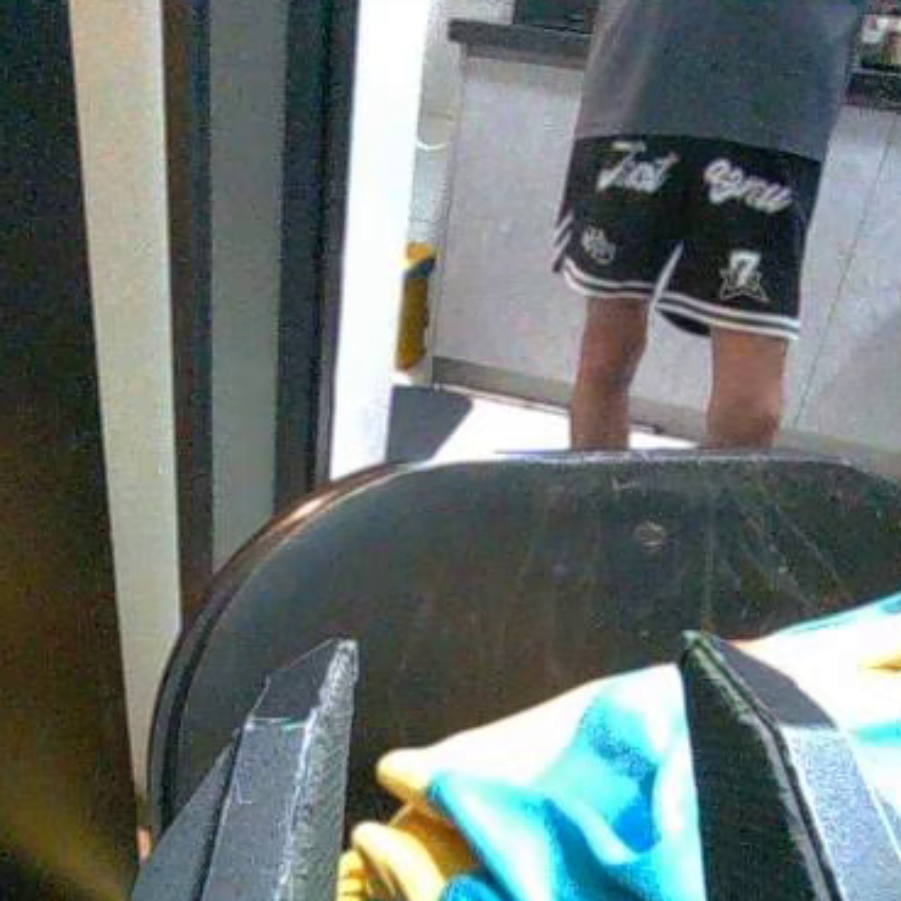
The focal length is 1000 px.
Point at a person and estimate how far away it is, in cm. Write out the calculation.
Position in the image: (684, 186)
Edges: (568, 172), (808, 225)
Span in the image = √((808 - 568)² + (225 - 172)²) = 246 px
Physical span ≈ 27.8 cm
Depth = focal length · physical span / span in the image = 1000 · 27.8 / 246 = 113.0 cm
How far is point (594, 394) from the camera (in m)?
1.297
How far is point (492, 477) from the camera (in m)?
0.409
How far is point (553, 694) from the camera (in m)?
0.428
